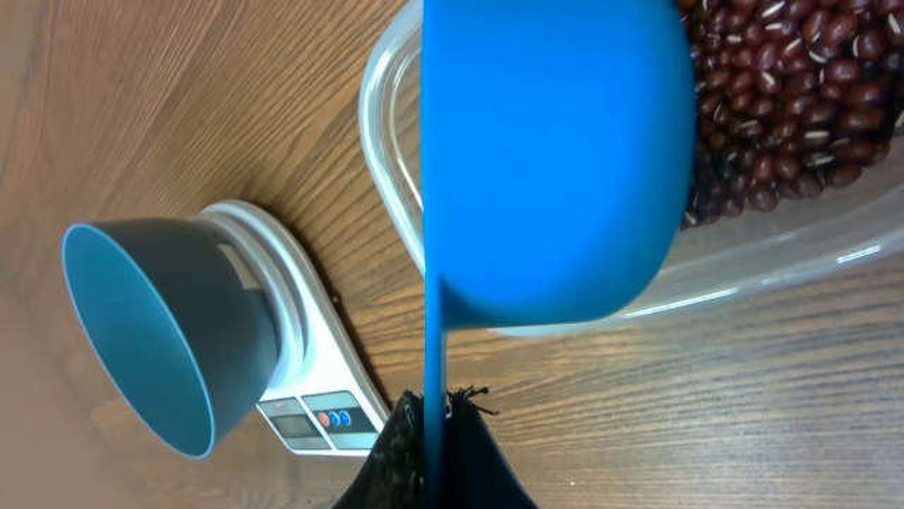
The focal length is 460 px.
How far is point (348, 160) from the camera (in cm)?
27.6
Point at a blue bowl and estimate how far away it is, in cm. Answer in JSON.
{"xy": [177, 324], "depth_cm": 23.7}
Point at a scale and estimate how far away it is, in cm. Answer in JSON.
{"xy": [321, 407], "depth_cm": 35.0}
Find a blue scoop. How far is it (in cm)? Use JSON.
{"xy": [557, 85], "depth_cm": 8.5}
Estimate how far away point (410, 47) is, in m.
0.148
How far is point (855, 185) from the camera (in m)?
0.113
